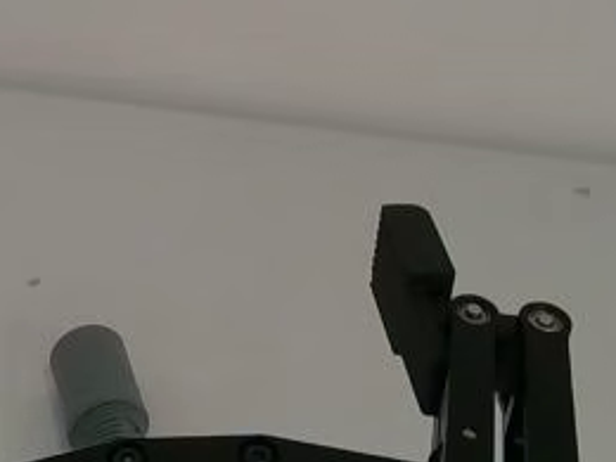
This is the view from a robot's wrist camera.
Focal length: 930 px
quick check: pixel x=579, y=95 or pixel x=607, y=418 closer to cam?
pixel x=607, y=418
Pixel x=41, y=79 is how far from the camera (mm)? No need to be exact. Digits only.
491
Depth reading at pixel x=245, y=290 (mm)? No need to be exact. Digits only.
383
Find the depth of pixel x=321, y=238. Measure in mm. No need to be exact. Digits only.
417
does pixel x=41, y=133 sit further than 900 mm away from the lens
No.
